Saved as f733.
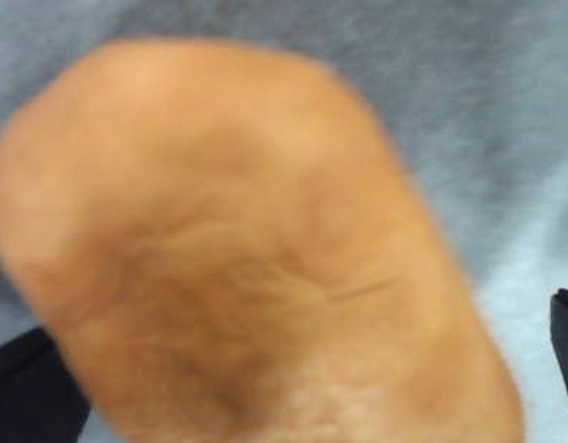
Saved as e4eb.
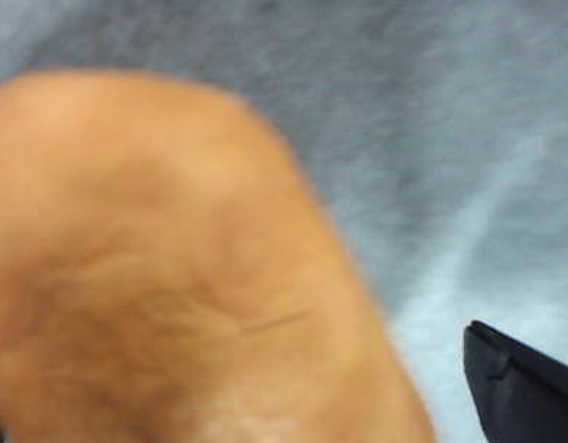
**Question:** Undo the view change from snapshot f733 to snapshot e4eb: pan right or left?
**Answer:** left

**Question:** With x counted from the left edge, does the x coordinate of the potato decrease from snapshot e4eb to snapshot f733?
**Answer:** no

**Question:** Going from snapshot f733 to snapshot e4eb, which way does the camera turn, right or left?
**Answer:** right

